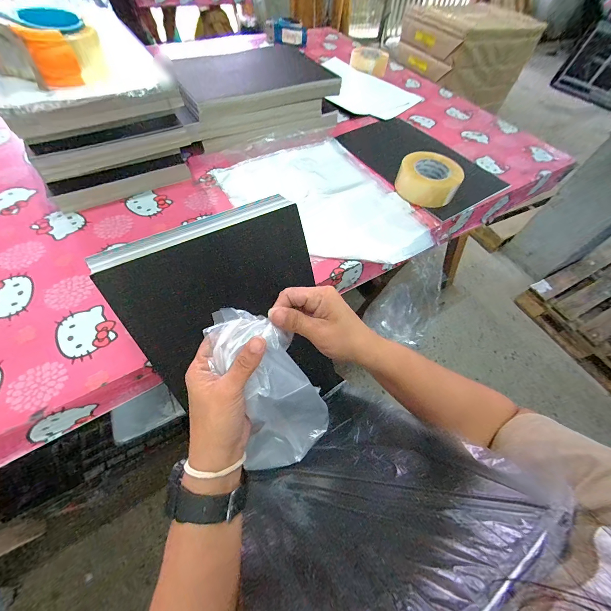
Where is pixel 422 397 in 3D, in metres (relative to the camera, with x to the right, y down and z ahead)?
(0.124, 0.097, 0.289)

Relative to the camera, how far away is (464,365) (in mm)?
1343

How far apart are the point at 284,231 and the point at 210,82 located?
0.612 m

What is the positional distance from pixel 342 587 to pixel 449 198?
0.640 meters

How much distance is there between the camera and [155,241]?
1.108 ft

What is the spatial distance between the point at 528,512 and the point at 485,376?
4.343 ft

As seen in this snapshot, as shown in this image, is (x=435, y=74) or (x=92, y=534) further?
(x=435, y=74)

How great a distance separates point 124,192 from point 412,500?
0.705 metres

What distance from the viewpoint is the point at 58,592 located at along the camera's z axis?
2.791 feet

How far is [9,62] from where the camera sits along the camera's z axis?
37.3 cm

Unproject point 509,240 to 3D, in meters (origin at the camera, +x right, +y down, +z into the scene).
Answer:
(1.182, -0.378, 1.585)

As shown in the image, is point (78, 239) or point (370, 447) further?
point (78, 239)

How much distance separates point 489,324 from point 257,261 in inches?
58.02

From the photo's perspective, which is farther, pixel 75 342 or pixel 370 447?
pixel 75 342

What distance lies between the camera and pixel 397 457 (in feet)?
1.029

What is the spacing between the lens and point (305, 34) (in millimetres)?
1066

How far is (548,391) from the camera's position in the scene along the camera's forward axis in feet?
4.175

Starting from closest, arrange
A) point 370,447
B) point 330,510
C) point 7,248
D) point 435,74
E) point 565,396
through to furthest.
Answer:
1. point 330,510
2. point 370,447
3. point 7,248
4. point 565,396
5. point 435,74

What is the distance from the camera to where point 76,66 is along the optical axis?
384 mm

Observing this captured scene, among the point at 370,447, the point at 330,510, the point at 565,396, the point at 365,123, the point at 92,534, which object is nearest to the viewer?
the point at 330,510

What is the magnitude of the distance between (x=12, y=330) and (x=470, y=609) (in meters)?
0.599

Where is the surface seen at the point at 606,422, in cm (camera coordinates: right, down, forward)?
(132.8, 51.6, 120.8)

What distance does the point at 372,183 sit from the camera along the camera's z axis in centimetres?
62.7
